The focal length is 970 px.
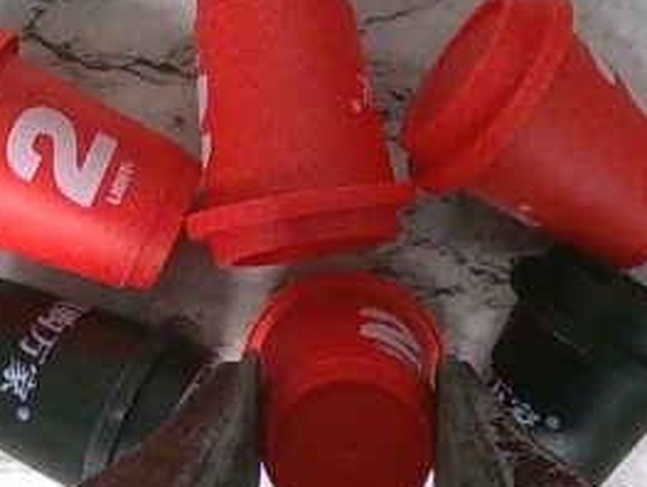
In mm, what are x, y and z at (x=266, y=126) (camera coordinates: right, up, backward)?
(-8, 17, -144)

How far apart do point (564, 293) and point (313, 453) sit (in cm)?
4.7

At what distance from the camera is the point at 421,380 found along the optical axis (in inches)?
5.34

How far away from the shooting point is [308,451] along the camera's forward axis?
0.434 feet

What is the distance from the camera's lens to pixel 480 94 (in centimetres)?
13.8

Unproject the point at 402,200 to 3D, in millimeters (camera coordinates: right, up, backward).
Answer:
(12, 6, -145)

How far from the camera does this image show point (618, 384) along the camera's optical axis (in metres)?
0.146

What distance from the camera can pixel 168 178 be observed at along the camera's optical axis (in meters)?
0.152

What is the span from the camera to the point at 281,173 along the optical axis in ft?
0.468

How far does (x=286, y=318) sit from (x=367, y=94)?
3.7 centimetres

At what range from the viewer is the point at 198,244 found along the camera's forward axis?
0.577ft

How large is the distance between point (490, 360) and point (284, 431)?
0.146 ft

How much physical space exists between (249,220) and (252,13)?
0.103 ft

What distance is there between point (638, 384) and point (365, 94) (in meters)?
0.061

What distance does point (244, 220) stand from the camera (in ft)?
0.466

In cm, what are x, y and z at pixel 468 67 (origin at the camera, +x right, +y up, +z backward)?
(2.1, 2.5, -14.0)

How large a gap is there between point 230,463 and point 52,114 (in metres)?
0.068

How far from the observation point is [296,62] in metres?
0.145
